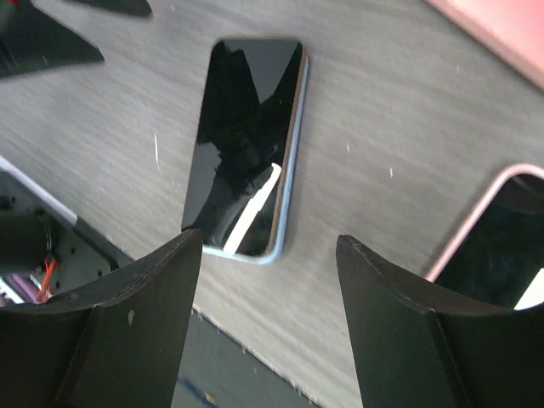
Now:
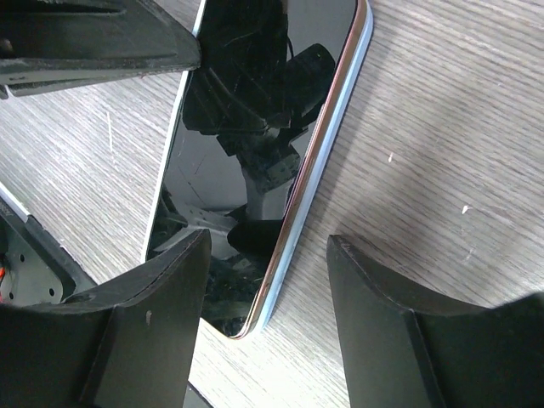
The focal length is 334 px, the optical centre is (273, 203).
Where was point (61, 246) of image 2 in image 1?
[107, 238]
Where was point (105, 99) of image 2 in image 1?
[153, 125]
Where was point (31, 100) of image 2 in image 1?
[88, 130]
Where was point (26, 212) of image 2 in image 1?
[75, 217]
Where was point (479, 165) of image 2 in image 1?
[394, 148]
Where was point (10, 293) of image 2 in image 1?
[57, 282]
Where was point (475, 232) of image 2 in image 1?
[396, 185]
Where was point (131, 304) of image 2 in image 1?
on the gripper
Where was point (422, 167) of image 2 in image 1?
[365, 152]
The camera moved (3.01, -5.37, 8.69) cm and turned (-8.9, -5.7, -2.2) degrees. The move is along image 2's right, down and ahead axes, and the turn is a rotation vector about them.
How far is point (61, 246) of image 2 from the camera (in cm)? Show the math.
Same point in image 1: (107, 238)
Lens distortion: small
Without the rotation = (107, 238) rotated by (8.9, 5.7, 2.2) degrees = (147, 180)
Disparity in x = 147 - 61 = 86 px
Pixels from centre = 147 - 273 = -126 px
Depth = (focal length * move right - pixels from centre * move ahead) / disparity = (334 * 3.01 - (-126) * 8.69) / 86 = (1005.34 - (-1094.94)) / 86 = 2100.28 / 86 = 24.4 cm
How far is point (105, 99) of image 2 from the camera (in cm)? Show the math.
Same point in image 1: (153, 125)
Lens distortion: small
Without the rotation = (153, 125) rotated by (8.9, 5.7, 2.2) degrees = (188, 67)
Disparity in x = 188 - 105 = 83 px
Pixels from centre = 188 - 273 = -85 px
Depth = (focal length * move right - pixels from centre * move ahead) / disparity = (334 * 3.01 - (-85) * 8.69) / 83 = (1005.34 - (-738.65)) / 83 = 1743.99 / 83 = 21.0 cm
